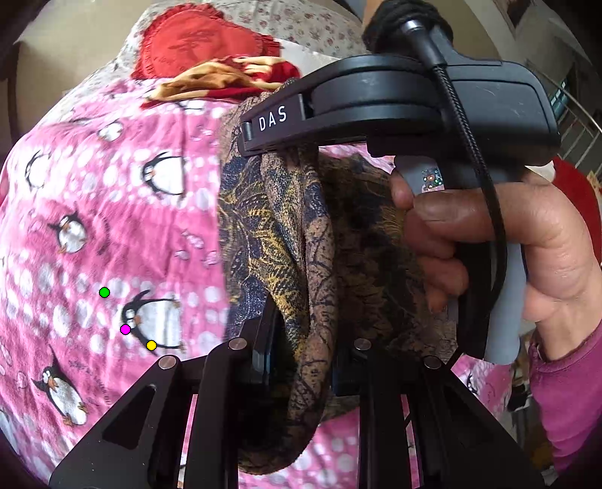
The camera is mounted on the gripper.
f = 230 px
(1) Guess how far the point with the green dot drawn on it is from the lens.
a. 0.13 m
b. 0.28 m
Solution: a
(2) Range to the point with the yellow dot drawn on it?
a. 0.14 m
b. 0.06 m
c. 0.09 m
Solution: a
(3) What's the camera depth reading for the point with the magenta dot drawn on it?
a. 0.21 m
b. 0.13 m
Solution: b
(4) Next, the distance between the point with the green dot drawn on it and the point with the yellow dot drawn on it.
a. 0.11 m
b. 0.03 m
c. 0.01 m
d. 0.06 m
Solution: d
